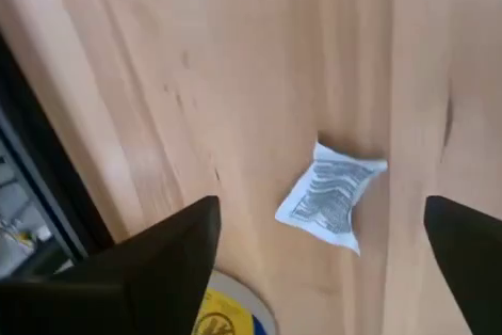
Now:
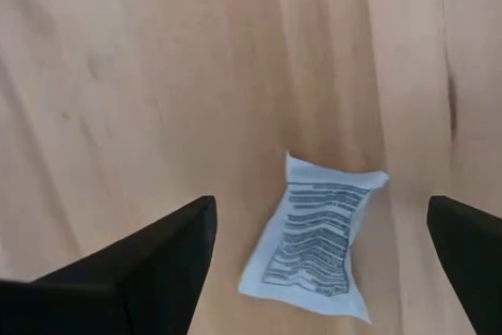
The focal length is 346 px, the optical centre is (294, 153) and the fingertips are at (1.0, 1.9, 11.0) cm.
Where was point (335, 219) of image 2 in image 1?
[346, 185]
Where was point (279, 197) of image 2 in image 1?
[308, 166]
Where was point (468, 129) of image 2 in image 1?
[458, 142]
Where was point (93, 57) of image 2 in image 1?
[186, 53]
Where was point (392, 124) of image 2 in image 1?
[398, 129]
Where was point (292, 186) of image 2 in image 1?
[317, 162]
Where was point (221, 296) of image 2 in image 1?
[262, 216]
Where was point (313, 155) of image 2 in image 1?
[336, 142]
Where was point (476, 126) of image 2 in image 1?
[465, 139]
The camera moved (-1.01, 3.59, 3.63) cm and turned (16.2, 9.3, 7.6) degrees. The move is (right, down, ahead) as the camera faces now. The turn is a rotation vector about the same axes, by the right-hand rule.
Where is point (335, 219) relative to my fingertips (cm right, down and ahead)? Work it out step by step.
Match in image 1: (346, 185)
Lens distortion: small
Corrected for the turn = (346, 185) rotated by (-16.2, -9.3, -7.6) degrees = (302, 284)
Parallax in y = 284 - 219 = 65 px
Pixels from centre = 284 - 153 = 131 px
Depth = (focal length * move down - pixels from centre * move ahead) / parallax = (346 * 3.59 - 131 * 3.63) / 65 = (1242.14 - 475.53) / 65 = 766.61 / 65 = 11.8 cm
Right of the camera = (x - centre x) * depth / focal length = (335 - 294) * 11.8 / 346 = 1.4 cm
Down from the camera = (y - centre y) * depth / focal length = (219 - 153) * 11.8 / 346 = 2.3 cm
Offset = (right, down, depth) - fingertips = (1.4, 2.3, 11.8) - (1.0, 1.9, 11.0) = (0.4, 0.4, 0.8) cm
Is that point where the fingertips would close? maybe
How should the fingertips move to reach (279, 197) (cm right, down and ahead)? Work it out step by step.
Match in image 1: (308, 166)
Lens distortion: small
Corrected for the turn = (308, 166) rotated by (-16.2, -9.3, -7.6) degrees = (259, 270)
Parallax in y = 270 - 197 = 73 px
Pixels from centre = 270 - 153 = 117 px
Depth = (focal length * move down - pixels from centre * move ahead) / parallax = (346 * 3.59 - 117 * 3.63) / 73 = (1242.14 - 424.71) / 73 = 817.43 / 73 = 11.2 cm
Right of the camera = (x - centre x) * depth / focal length = (279 - 294) * 11.2 / 346 = -0.5 cm
Down from the camera = (y - centre y) * depth / focal length = (197 - 153) * 11.2 / 346 = 1.4 cm
Offset = (right, down, depth) - fingertips = (-0.5, 1.4, 11.2) - (1.0, 1.9, 11.0) = (-1.5, -0.5, 0.2) cm
Is that point where the fingertips would close? yes
